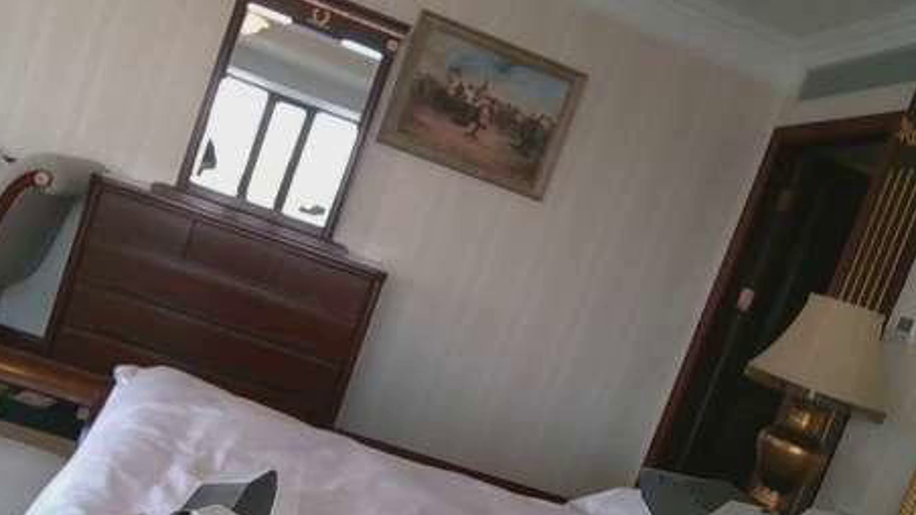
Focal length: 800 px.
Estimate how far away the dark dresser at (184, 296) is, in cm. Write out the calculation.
True size ≈ 111.3 cm
Endpoints: (69, 263), (359, 346)
Size in the image = √((359 − 69)² + (346 − 263)²) = 302 px
Depth = focal length × true size ÷ size in the image = 800 × 111.3 ÷ 302 = 294.8 cm
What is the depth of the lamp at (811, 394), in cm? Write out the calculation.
True size ≈ 56.7 cm
Endpoints: (758, 454), (882, 317)
Size in the image = √((882 − 758)² + (454 − 317)²) = 185 px
Depth = focal length × true size ÷ size in the image = 800 × 56.7 ÷ 185 = 245.2 cm
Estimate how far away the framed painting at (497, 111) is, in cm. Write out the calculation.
True size ≈ 78.1 cm
Endpoints: (399, 75), (564, 136)
Size in the image = √((564 − 399)² + (136 − 75)²) = 176 px
Depth = focal length × true size ÷ size in the image = 800 × 78.1 ÷ 176 = 355.0 cm
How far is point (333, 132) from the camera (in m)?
3.39
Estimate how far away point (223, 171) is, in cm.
336.0
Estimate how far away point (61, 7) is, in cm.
320.3
